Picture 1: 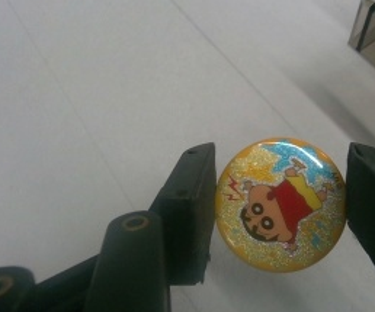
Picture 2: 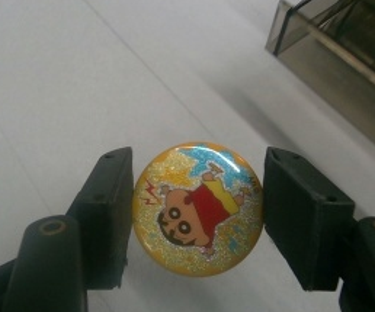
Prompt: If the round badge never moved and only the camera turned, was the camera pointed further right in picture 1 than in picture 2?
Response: no

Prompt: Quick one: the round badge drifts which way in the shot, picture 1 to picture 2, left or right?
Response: left

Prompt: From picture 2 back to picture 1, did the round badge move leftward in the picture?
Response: no

